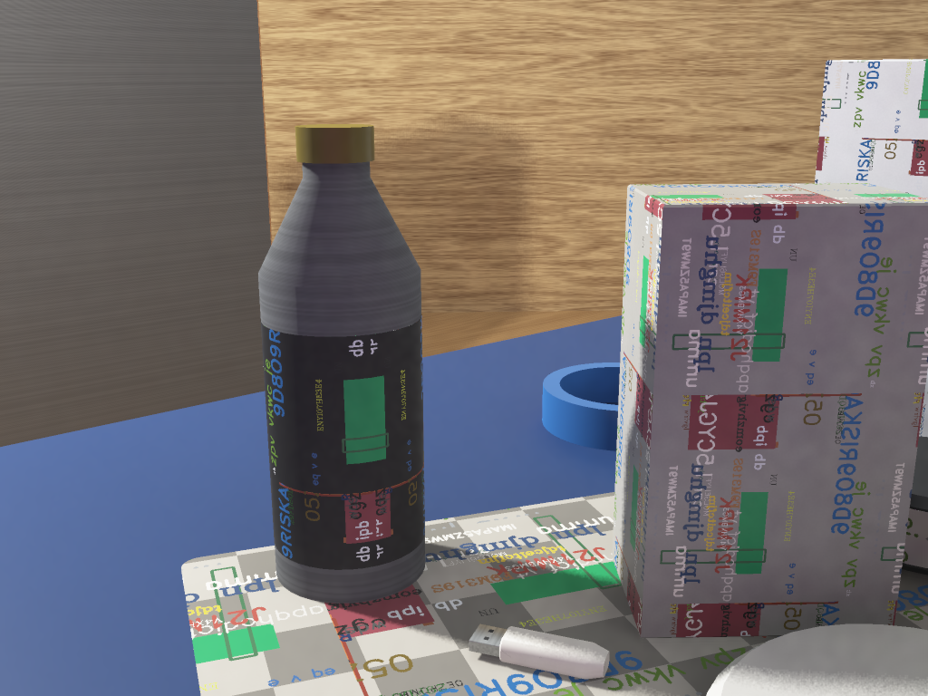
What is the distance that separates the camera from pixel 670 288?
33.1cm

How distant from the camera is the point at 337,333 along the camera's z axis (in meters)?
0.363

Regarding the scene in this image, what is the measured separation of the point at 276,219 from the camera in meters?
3.748

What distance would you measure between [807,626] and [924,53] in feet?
12.647

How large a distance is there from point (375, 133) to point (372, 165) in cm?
11.9

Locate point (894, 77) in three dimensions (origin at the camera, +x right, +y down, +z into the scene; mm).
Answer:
(205, -129, 465)

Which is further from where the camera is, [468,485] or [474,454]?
[474,454]

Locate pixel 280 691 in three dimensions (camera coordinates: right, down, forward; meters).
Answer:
(-0.063, 0.119, 0.338)

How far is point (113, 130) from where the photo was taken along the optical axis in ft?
4.952

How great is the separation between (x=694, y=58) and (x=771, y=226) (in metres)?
3.552

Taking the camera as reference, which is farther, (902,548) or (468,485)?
(468,485)

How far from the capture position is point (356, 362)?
367 millimetres

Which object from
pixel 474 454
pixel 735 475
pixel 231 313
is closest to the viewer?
pixel 735 475

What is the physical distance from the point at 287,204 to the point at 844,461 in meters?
3.529

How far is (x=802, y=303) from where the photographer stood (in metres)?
0.334

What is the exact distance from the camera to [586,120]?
368.6cm

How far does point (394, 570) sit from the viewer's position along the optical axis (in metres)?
0.398
